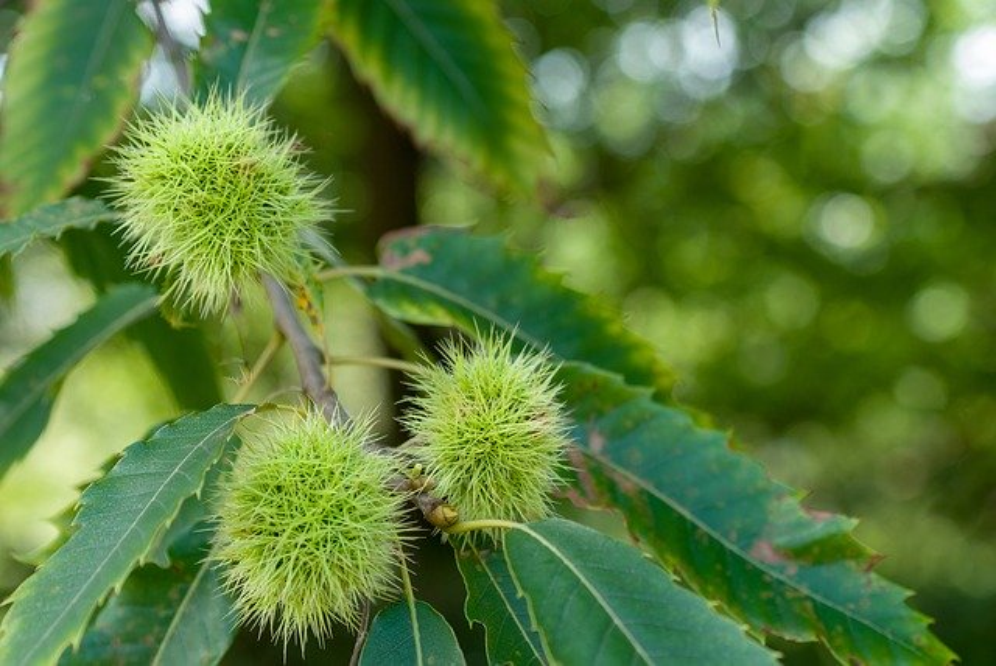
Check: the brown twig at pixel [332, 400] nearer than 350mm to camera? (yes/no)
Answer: No
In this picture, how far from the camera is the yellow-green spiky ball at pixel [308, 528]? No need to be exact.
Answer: 438mm
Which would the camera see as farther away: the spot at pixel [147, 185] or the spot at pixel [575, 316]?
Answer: The spot at pixel [575, 316]
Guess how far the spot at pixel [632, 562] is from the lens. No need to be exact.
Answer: 443mm
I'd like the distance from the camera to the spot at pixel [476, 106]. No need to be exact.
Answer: 674mm
